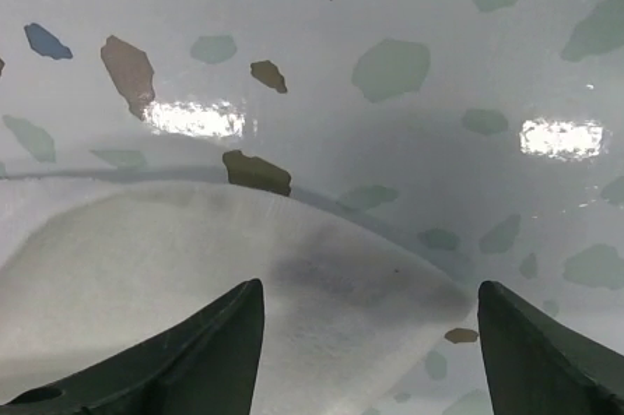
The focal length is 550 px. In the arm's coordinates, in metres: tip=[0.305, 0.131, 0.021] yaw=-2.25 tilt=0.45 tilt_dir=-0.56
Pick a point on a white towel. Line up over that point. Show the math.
White towel: at (51, 273)
Where the gripper would land: (372, 273)
Gap right in the image ≈ -0.099 m
Gap up in the image ≈ -0.004 m
Image right, in the arm's axes = (cos(yaw), sin(yaw)) = (cos(-2.25), sin(-2.25)) = (-0.628, -0.778)
Image up, in the arm's axes = (-sin(yaw), cos(yaw)) = (0.778, -0.628)
Move = gap right · image right + gap up · image up = -0.099 · (-0.628, -0.778) + (-0.004) · (0.778, -0.628) = (0.059, 0.080) m
Goal = tip + move = (0.305, 0.131) + (0.059, 0.080) = (0.364, 0.211) m
Length of the move = √(0.059² + 0.080²) = 0.099 m
Lined up before the move (within 0.02 m)? 0.099 ≥ 0.02, so no
